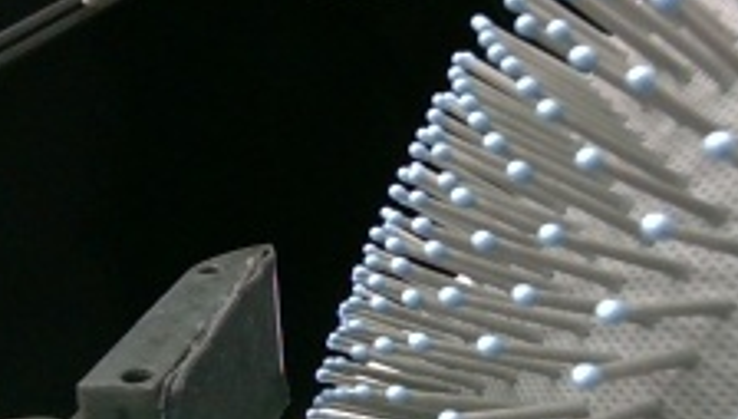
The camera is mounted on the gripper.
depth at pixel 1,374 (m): 1.12
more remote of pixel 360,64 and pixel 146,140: pixel 360,64
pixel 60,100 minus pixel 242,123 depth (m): -0.19
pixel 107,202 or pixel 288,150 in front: pixel 107,202
